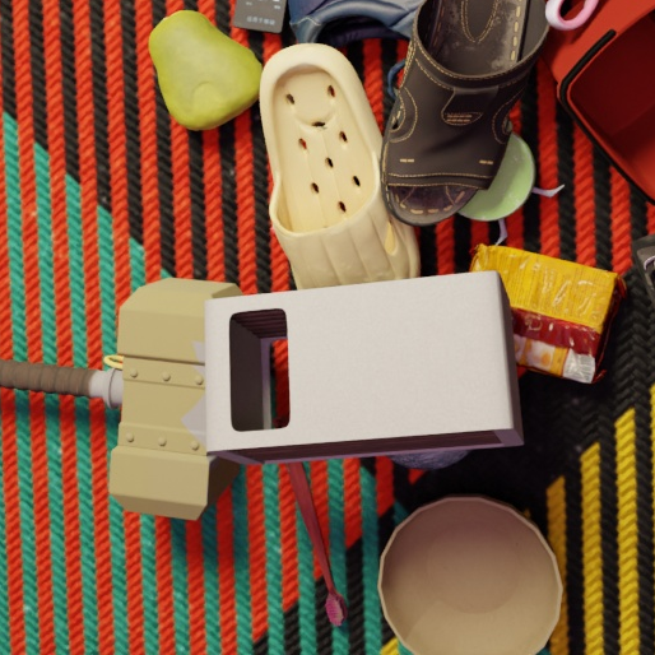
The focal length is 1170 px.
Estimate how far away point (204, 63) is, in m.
0.99
